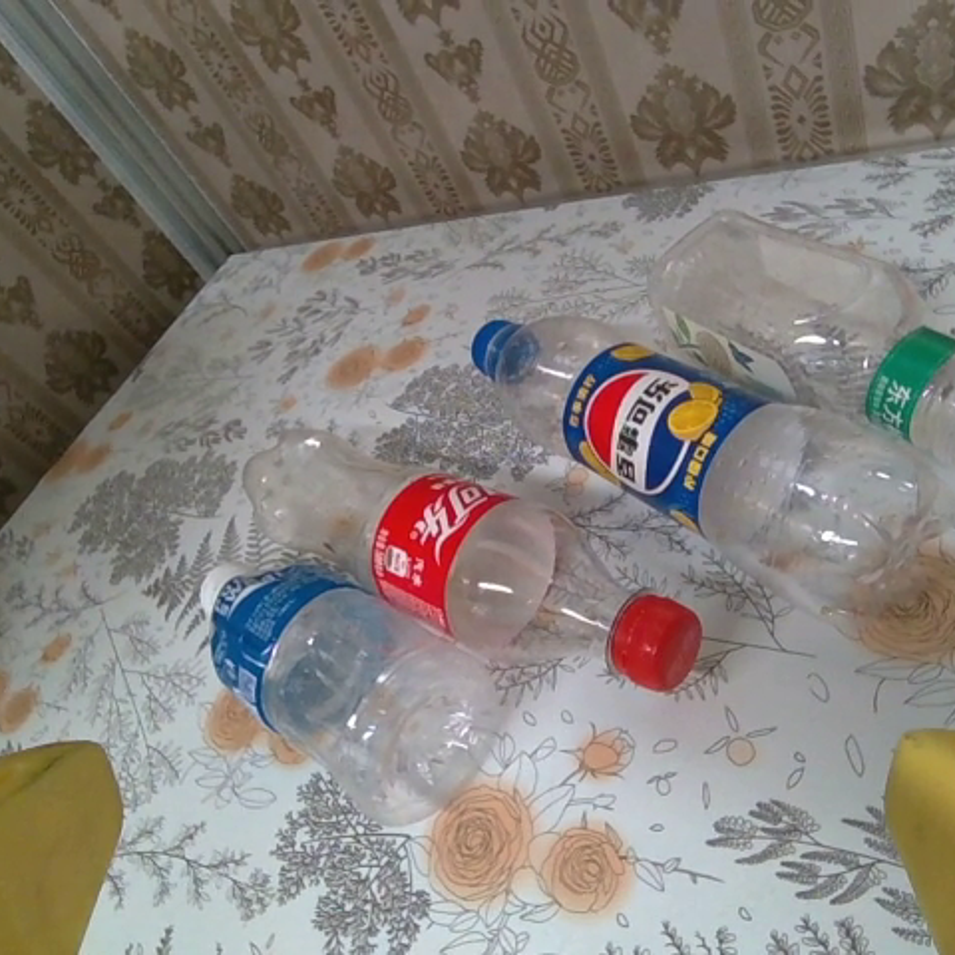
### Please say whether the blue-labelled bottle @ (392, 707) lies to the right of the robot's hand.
Nope

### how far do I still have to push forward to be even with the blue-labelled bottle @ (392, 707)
14.1 centimetres from the fingertips.

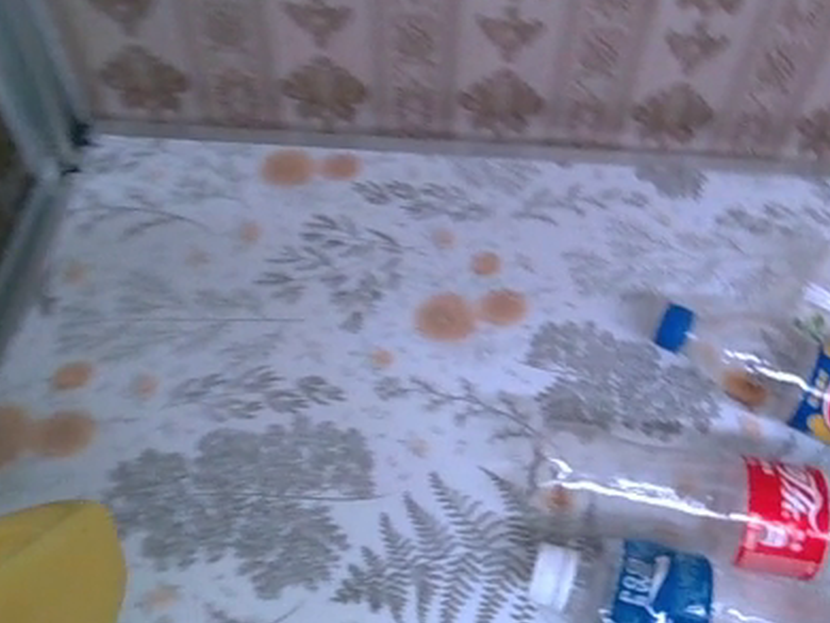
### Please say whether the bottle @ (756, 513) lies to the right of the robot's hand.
Yep

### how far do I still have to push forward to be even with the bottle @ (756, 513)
26.0 centimetres from the fingertips.

